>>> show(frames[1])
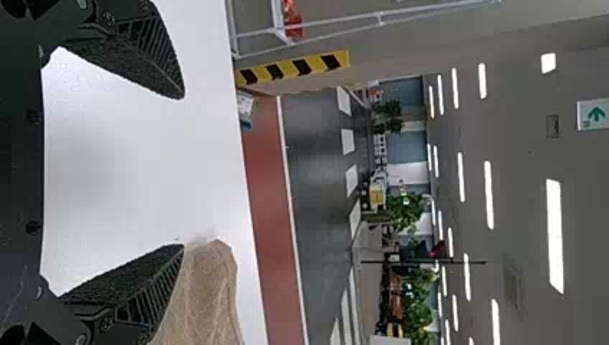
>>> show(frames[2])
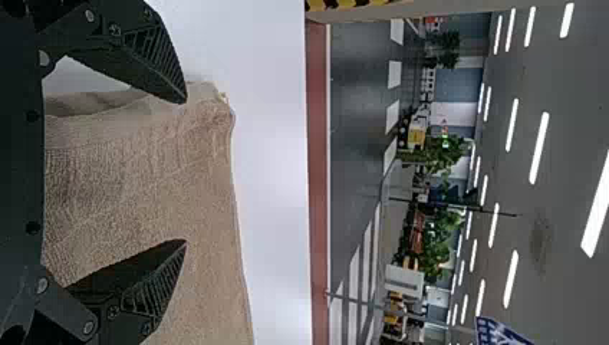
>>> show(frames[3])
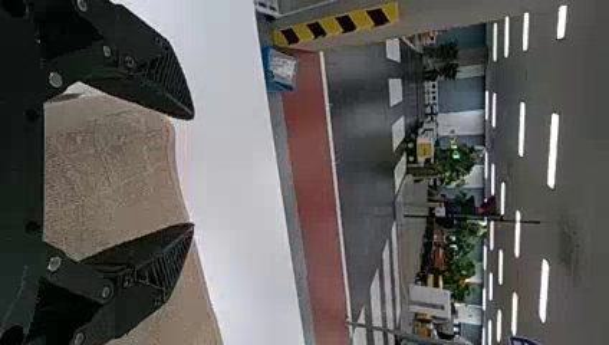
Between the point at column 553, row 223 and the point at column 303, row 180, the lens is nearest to the point at column 303, row 180.
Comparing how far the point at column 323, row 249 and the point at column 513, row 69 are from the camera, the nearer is the point at column 323, row 249.
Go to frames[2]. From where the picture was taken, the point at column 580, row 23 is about 4.3 metres away.
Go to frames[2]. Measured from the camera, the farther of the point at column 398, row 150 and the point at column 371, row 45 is the point at column 398, row 150.
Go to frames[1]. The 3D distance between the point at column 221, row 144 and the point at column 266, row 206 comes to 2.2 metres.
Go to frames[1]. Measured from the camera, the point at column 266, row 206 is 2.6 metres away.
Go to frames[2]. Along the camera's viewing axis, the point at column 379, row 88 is 5.6 metres out.
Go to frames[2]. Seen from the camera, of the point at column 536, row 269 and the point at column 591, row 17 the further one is the point at column 536, row 269.
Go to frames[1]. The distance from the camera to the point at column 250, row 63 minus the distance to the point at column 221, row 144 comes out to 1.6 metres.
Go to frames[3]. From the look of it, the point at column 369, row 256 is 4.6 metres from the camera.
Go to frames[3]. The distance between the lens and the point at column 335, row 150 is 3.2 metres.
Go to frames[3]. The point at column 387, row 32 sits 2.2 metres from the camera.
